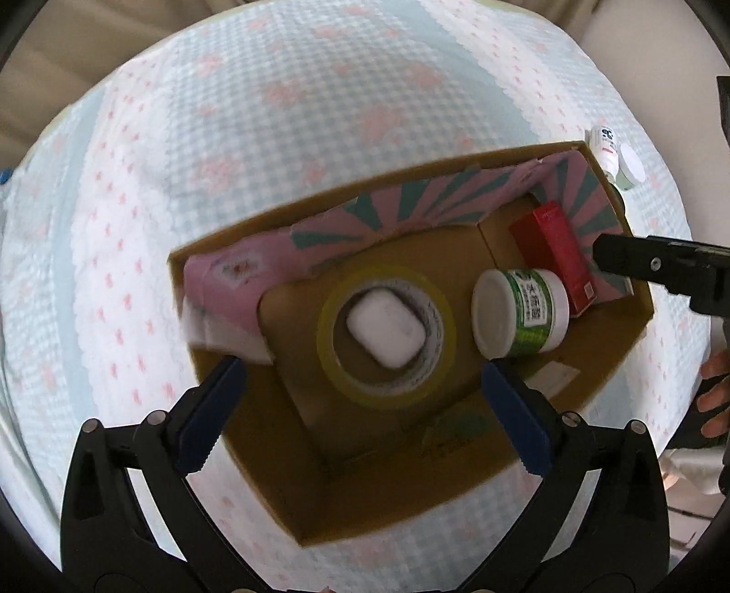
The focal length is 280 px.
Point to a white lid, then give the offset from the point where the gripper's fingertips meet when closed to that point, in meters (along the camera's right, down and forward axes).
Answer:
(560, 310), offset (0.144, -0.015, 0.038)

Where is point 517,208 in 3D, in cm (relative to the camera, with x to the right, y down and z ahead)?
(15.3, -7.4, 24.1)

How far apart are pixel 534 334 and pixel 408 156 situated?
193mm

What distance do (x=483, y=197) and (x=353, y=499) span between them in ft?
0.731

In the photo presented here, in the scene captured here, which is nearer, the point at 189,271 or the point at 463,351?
the point at 189,271

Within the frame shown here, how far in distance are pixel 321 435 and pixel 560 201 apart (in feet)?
0.975

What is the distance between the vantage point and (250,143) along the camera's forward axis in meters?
0.243

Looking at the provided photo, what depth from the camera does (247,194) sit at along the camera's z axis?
23.2 cm

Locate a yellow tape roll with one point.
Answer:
(438, 370)

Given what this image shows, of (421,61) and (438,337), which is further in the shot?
(421,61)

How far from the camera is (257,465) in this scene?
0.365 feet

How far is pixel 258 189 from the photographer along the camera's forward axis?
0.764ft

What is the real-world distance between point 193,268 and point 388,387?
0.146m

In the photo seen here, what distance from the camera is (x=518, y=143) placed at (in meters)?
0.263

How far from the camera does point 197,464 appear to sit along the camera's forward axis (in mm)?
62

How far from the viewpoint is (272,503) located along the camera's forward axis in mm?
100

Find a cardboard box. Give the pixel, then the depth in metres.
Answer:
(539,151), 0.161 metres

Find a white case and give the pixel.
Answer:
[386,326]

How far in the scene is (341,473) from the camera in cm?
17.5

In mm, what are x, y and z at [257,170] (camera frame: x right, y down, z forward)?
(-100, -107, 237)

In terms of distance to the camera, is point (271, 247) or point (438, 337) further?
point (438, 337)

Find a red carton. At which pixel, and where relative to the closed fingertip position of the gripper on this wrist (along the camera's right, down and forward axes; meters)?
[561, 256], offset (0.176, -0.059, 0.072)
